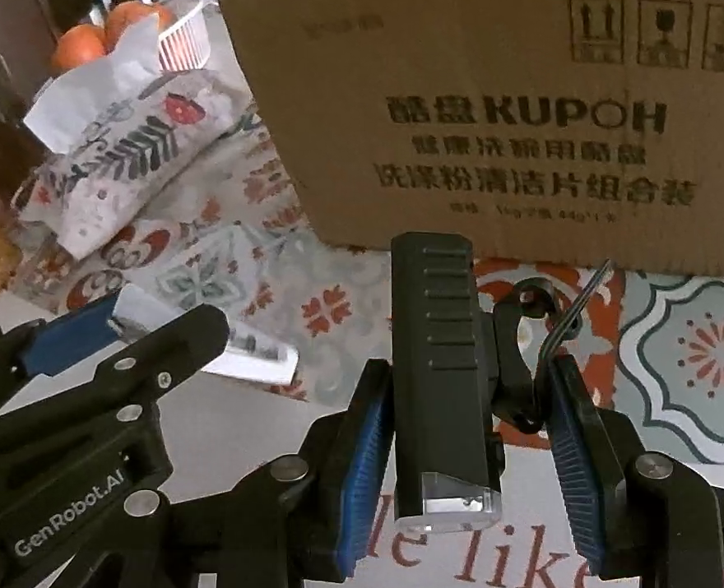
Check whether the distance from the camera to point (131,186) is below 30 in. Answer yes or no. yes
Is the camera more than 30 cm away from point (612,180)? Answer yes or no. no
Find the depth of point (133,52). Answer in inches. ~14.0 in
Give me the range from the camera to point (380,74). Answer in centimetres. ~17.2 cm
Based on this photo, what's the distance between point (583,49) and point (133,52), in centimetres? ~36.6 cm
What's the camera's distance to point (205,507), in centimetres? ~8.0 cm
